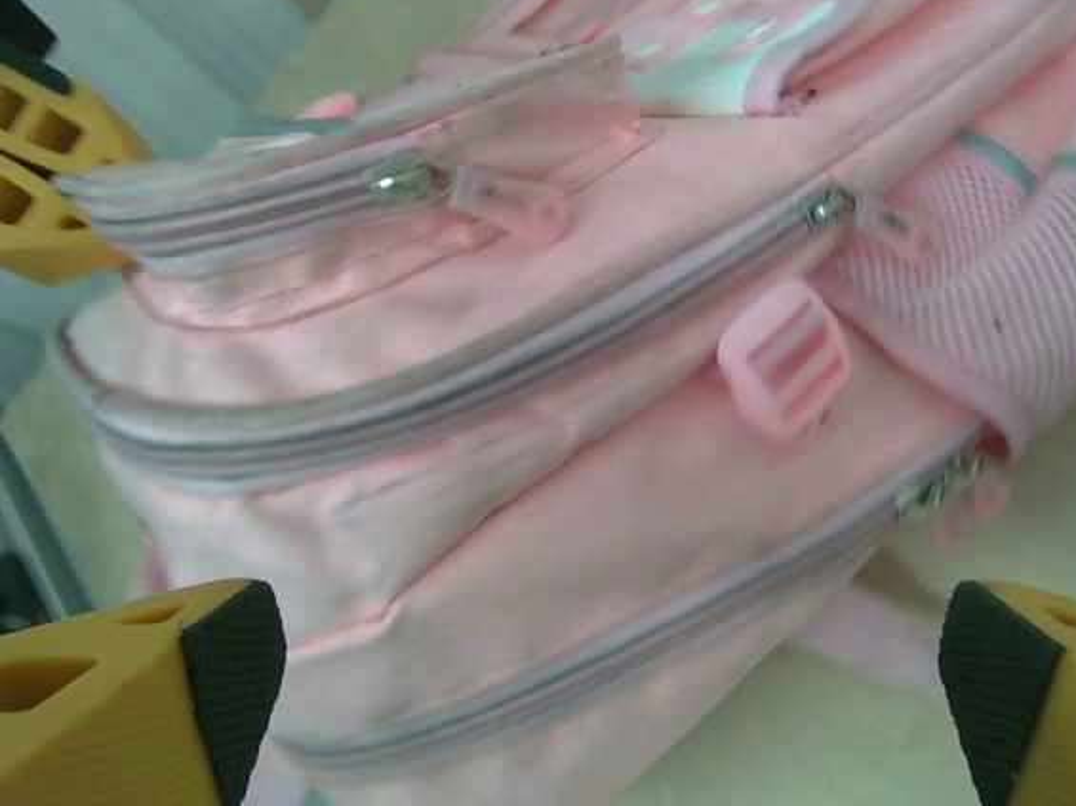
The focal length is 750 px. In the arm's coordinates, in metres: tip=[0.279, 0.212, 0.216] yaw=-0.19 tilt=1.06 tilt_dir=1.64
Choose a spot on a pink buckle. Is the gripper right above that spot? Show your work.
Pink buckle: at (785, 355)
Spot straight below the gripper: (870, 735)
Error right in the image ≈ 0.014 m (measured in the arm's xy plane; from this camera angle, the point appears left of the landing spot)
Error up in the image ≈ 0.071 m
Image right, in the arm's axes = (cos(yaw), sin(yaw)) = (cos(-0.19), sin(-0.19)) = (0.982, -0.189)
Image up, in the arm's axes = (-sin(yaw), cos(yaw)) = (0.189, 0.982)
Move = error right · image right + error up · image up = 0.014 · (0.982, -0.189) + 0.071 · (0.189, 0.982) = (0.027, 0.067) m
New position = tip + move = (0.279, 0.212) + (0.027, 0.067) = (0.306, 0.279) m
Length of the move = √(0.027² + 0.067²) = 0.072 m
Lined up (within 0.02 m)? 0.072 ≥ 0.02, so no
